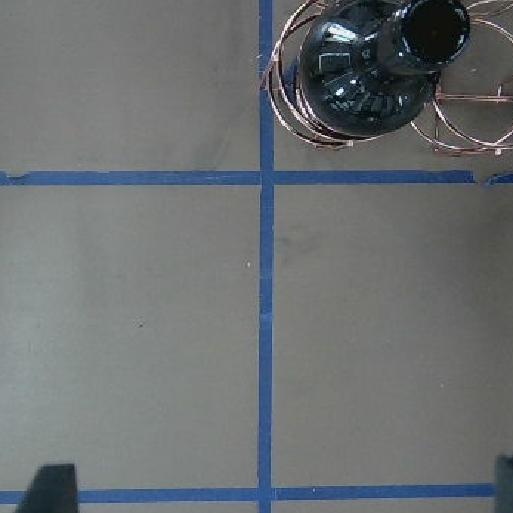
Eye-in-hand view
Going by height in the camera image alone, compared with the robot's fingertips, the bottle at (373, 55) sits higher.
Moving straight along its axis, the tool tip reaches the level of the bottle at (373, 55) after 15 cm.
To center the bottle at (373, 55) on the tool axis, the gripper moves 5 cm to the right and 12 cm up.
